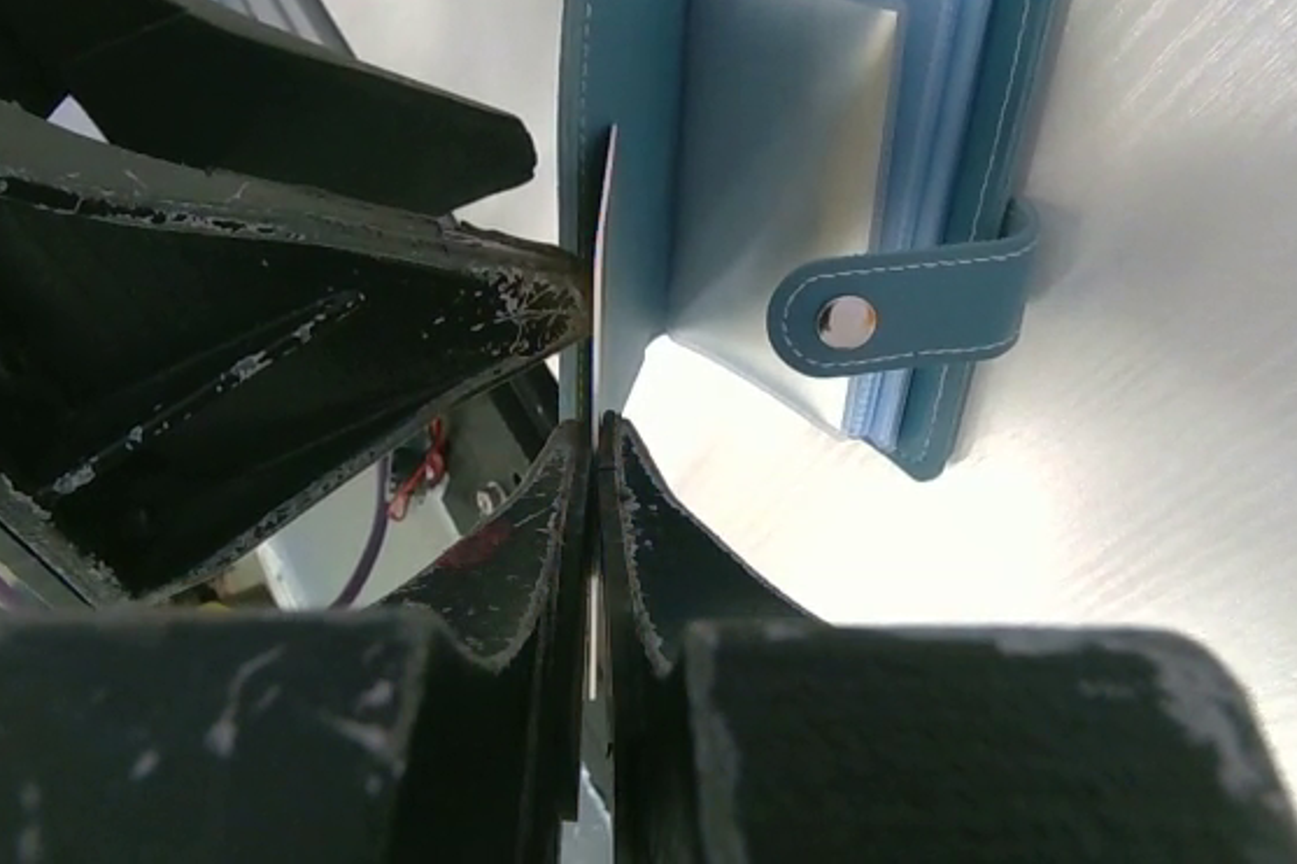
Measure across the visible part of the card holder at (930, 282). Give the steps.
True size ≈ 8.1 cm
Opposite edges: (563, 173), (1027, 211)
Size in pixels = √((1027 - 563)² + (211 - 173)²) = 466 px
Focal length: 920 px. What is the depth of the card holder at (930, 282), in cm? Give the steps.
Depth = focal length × true size / size in pixels = 920 × 8.1 / 466 = 16.0 cm
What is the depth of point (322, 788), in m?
0.030
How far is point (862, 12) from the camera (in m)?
0.154
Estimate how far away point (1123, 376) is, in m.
0.154
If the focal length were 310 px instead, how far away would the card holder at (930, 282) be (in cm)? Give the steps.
Depth = focal length × true size / size in pixels = 310 × 8.1 / 466 = 5.4 cm
